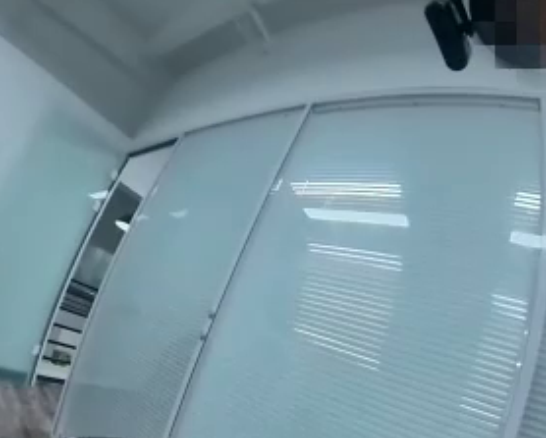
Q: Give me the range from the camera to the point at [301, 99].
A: 1.8 metres.
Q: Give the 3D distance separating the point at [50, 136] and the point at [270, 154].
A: 2.1 metres.
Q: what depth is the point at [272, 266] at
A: 1.2 metres.
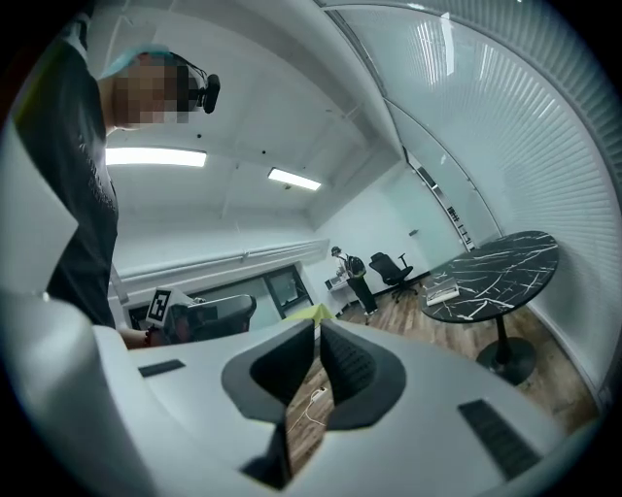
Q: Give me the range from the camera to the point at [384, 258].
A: 3.2 metres.
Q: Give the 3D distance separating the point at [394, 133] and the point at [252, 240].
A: 3.4 metres.
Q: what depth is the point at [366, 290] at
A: 2.8 metres.
